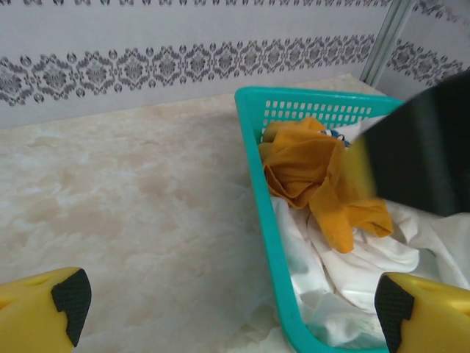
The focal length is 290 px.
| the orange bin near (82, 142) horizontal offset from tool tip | Not found. |
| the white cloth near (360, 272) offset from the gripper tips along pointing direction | 5.2 in. |
